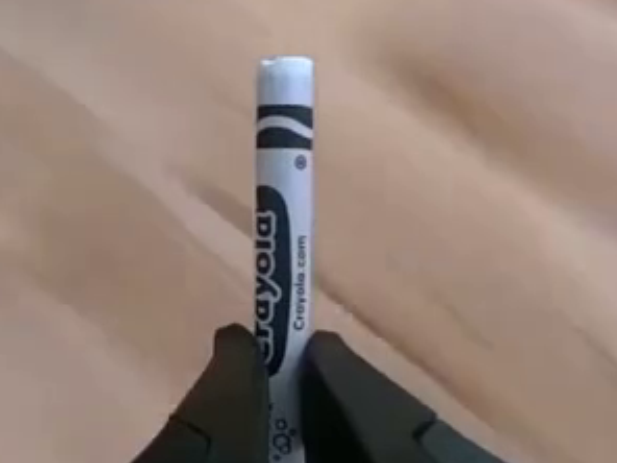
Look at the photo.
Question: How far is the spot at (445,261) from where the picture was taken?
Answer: Around 0.155 meters.

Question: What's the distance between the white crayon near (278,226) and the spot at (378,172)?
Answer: Around 0.065 meters.

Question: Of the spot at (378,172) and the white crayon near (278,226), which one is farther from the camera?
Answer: The spot at (378,172).

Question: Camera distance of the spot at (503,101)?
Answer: Around 0.158 meters.

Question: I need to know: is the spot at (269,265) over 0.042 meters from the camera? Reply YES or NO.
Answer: YES.

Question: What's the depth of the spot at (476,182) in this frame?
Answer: Around 0.156 meters.

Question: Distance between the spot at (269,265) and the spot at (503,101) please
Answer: Around 0.084 meters.

